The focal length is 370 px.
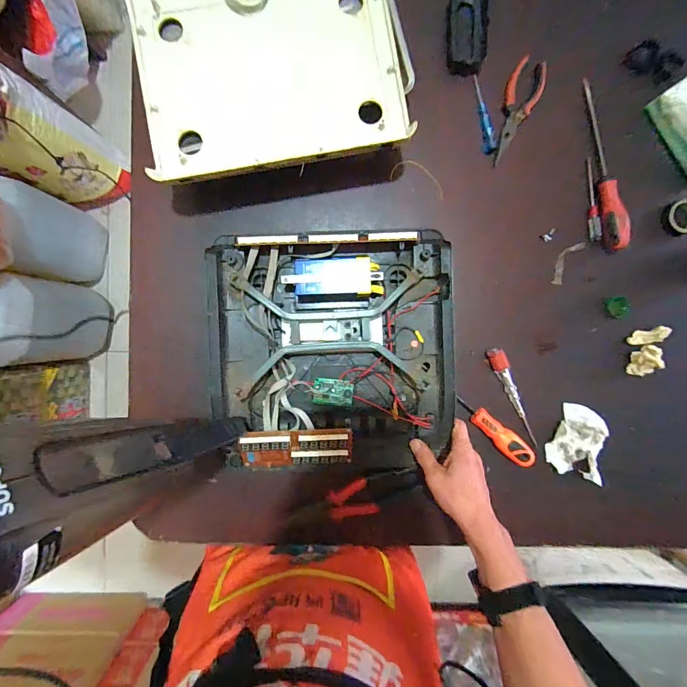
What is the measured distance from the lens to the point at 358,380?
52.2 centimetres

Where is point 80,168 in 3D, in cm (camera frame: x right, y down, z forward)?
(-76.8, -51.3, 108.3)

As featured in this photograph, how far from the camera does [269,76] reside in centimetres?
51.0

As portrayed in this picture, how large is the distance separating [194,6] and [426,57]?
0.326 meters

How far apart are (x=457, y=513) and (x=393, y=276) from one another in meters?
0.319

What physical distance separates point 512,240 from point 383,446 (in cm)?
37.0

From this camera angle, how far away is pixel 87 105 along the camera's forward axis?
50.18 inches

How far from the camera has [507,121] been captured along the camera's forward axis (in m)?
0.540

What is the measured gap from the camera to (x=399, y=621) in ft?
1.423

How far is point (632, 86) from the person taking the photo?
560 millimetres

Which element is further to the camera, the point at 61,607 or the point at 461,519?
the point at 61,607

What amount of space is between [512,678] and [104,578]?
146.1 centimetres

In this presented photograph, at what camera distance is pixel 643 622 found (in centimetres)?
113.4

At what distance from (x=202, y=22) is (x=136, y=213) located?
10.65 inches

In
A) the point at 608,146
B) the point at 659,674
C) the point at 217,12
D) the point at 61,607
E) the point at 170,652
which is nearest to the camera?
the point at 170,652

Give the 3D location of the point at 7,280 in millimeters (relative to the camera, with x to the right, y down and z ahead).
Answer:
(-797, -149, 879)

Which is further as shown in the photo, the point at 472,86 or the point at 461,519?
the point at 472,86

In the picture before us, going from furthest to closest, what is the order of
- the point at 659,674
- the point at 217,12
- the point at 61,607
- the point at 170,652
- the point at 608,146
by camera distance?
the point at 61,607 > the point at 659,674 > the point at 608,146 > the point at 217,12 > the point at 170,652

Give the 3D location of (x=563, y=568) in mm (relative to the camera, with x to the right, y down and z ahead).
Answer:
(708, 723, 1193)

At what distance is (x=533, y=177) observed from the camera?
54.7 cm

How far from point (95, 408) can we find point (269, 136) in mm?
1204

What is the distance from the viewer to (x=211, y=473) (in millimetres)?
524

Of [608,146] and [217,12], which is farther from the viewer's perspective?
[608,146]
